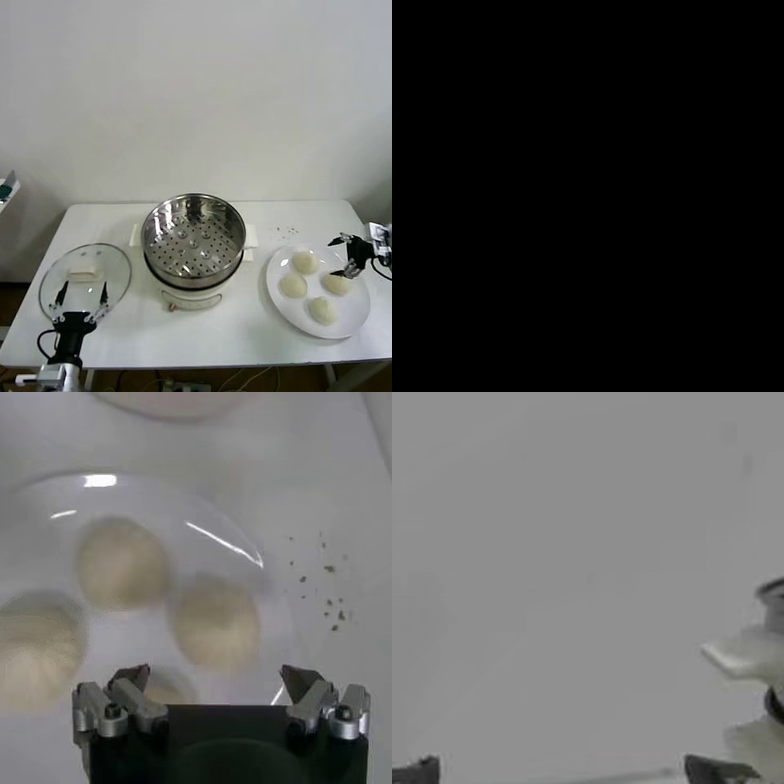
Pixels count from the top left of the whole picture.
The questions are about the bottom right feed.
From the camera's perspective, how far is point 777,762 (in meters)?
0.35

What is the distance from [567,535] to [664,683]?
0.20 meters

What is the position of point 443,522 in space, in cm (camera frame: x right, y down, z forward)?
(-16.3, -7.3, 68.3)

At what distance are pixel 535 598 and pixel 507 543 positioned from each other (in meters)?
0.07

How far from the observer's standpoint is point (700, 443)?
0.68 m

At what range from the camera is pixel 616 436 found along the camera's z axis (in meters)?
0.68

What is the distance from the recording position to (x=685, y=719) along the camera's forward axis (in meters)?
0.70

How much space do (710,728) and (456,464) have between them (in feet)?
1.34

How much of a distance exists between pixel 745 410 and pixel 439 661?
0.43 m

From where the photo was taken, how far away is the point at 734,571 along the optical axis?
0.69 m

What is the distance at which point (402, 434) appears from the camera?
2.224ft

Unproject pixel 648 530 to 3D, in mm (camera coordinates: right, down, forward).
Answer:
(63, -62, 684)

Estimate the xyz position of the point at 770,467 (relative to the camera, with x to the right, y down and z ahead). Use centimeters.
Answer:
(19.1, -12.6, 68.0)

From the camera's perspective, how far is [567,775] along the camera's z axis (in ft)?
2.29

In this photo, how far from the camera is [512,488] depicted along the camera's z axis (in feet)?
2.24

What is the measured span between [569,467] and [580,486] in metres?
0.02

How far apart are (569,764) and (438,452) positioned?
38.0cm

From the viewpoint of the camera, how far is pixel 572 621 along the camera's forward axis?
69.0 centimetres
